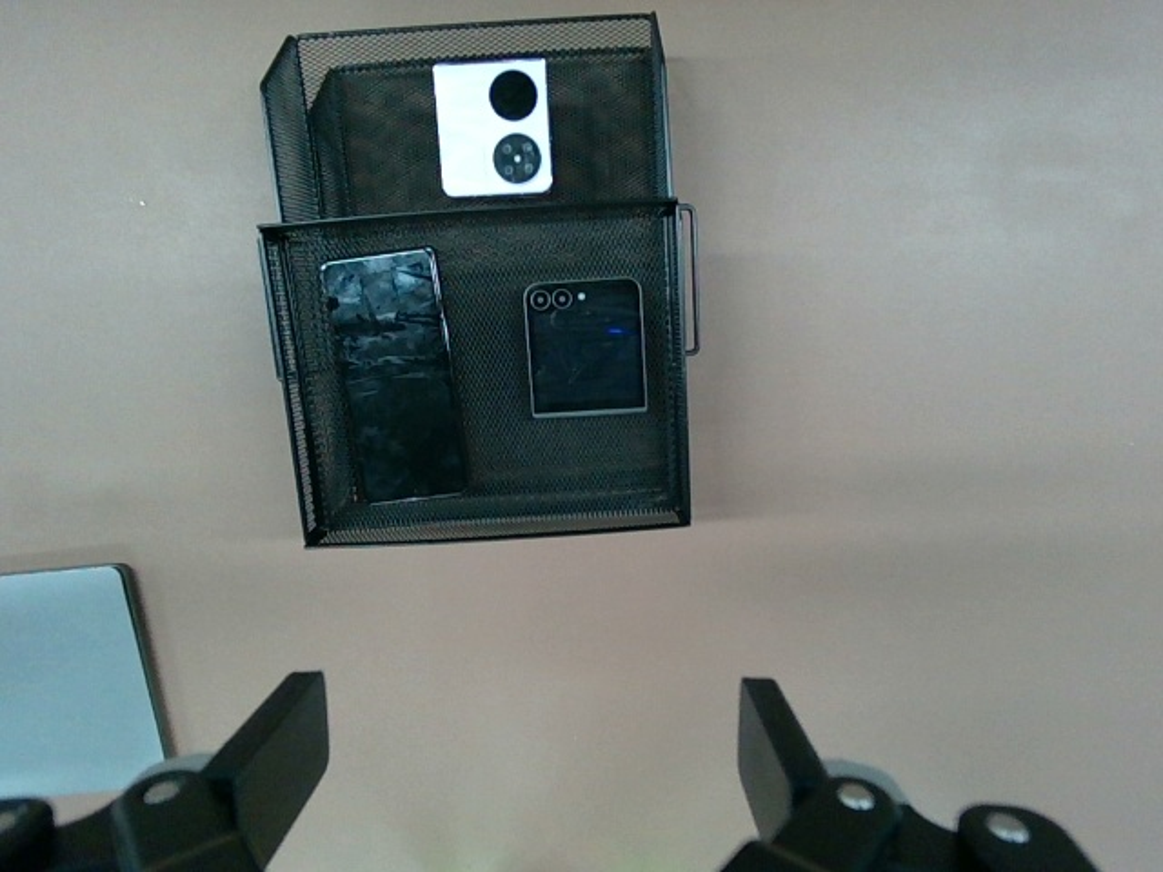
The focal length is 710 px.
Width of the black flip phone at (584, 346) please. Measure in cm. 7.0 cm
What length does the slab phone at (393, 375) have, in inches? 6.0 in
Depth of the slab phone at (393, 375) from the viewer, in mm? 442 mm
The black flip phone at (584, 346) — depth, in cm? 42.9 cm
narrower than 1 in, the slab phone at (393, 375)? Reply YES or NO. NO
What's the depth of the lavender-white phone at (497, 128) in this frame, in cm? 47.0 cm
